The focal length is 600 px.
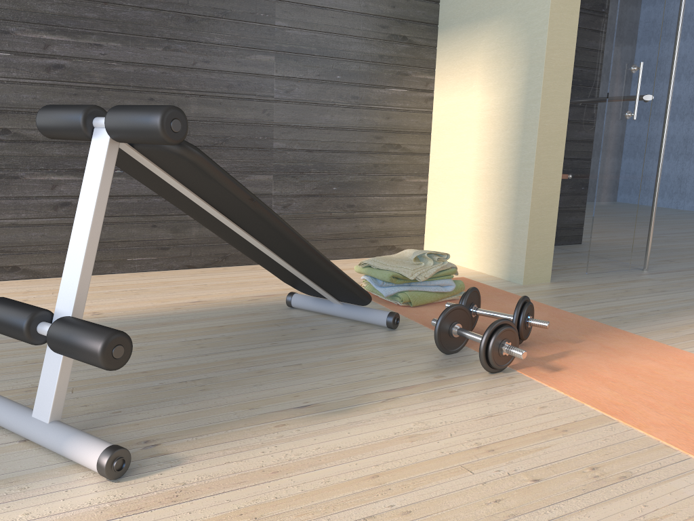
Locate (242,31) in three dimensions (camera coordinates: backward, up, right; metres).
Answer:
(-3.05, 1.16, -0.53)

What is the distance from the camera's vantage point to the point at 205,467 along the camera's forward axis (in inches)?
50.3

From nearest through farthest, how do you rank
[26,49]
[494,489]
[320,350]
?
1. [494,489]
2. [320,350]
3. [26,49]

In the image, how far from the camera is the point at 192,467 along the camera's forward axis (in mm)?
1274

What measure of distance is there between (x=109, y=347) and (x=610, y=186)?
2925 mm

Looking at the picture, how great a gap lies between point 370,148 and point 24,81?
1796mm

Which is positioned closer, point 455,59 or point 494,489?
point 494,489

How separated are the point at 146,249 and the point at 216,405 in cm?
167

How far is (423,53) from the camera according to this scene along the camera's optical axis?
3578mm

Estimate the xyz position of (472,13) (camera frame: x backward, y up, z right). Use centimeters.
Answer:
(-332, 136, 69)

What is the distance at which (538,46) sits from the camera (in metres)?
2.92

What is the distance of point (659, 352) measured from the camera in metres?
2.13

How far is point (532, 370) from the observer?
1901mm

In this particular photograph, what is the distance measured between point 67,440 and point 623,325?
6.83ft

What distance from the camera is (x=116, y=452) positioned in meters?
1.20

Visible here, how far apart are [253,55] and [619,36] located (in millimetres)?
1906

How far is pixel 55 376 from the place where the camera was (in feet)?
4.31

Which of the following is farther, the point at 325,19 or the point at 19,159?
the point at 325,19

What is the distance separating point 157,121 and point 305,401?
817mm

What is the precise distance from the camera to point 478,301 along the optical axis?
227 cm

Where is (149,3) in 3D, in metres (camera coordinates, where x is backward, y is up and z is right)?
(-2.83, 1.21, -0.93)

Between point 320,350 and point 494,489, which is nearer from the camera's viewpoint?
point 494,489

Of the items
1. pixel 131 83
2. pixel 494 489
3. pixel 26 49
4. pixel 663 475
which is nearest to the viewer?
pixel 494 489
